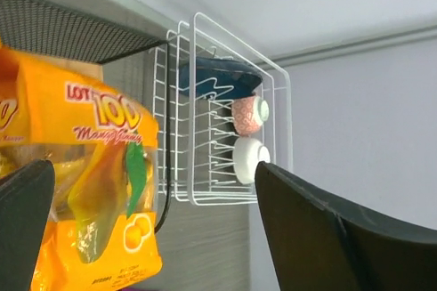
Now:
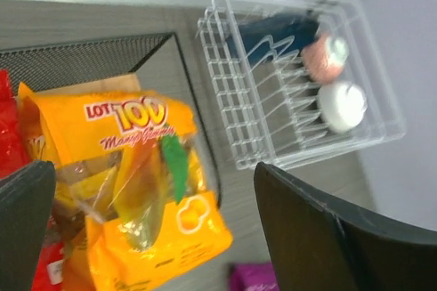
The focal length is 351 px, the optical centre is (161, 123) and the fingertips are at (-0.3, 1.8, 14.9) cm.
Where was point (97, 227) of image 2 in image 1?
[51, 225]
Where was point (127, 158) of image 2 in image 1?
[97, 156]
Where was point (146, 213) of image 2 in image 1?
[100, 221]
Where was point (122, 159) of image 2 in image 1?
[92, 155]
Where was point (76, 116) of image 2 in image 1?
[56, 91]
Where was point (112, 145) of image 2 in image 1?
[85, 136]
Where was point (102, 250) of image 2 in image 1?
[49, 253]
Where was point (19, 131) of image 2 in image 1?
out of view
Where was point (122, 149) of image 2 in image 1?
[95, 144]
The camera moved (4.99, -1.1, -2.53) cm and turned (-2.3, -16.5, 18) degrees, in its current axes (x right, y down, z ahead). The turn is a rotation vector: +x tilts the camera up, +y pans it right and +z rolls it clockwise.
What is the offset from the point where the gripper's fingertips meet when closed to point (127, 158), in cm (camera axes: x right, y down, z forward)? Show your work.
Same point in image 1: (97, 156)
Lens distortion: small
Without the rotation = (97, 156) rotated by (2.3, 16.5, -18) degrees = (208, 144)
Parallax in x = 208 - 127 = 81 px
Pixels from centre = 208 - 161 = 47 px
Depth = (focal length × move right - pixels from centre × move ahead) / parallax = (351 × 4.99 - 47 × (-2.53)) / 81 = (1751.49 - (-118.91)) / 81 = 1870.4 / 81 = 23.1 cm
Right of the camera = (x - centre x) × depth / focal length = (127 - 161) × 23.1 / 351 = -2.2 cm
Down from the camera = (y - centre y) × depth / focal length = (158 - 123) × 23.1 / 351 = 2.3 cm
From the fingertips = (right, down, depth) - fingertips = (-2.2, 2.3, 23.1) - (-0.3, 1.8, 14.9) = (-1.9, 0.5, 8.2) cm
Is that point where the fingertips would close? no
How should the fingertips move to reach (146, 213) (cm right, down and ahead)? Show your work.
Same point in image 1: (100, 221)
Lens distortion: small
Without the rotation = (100, 221) rotated by (2.3, 16.5, -18) degrees = (231, 205)
Parallax in x = 231 - 146 = 85 px
Pixels from centre = 231 - 161 = 70 px
Depth = (focal length × move right - pixels from centre × move ahead) / parallax = (351 × 4.99 - 70 × (-2.53)) / 85 = (1751.49 - (-177.1)) / 85 = 1928.59 / 85 = 22.7 cm
Right of the camera = (x - centre x) × depth / focal length = (146 - 161) × 22.7 / 351 = -1.0 cm
Down from the camera = (y - centre y) × depth / focal length = (213 - 123) × 22.7 / 351 = 5.8 cm
From the fingertips = (right, down, depth) - fingertips = (-1.0, 5.8, 22.7) - (-0.3, 1.8, 14.9) = (-0.7, 4.0, 7.8) cm
Is that point where the fingertips would close? no
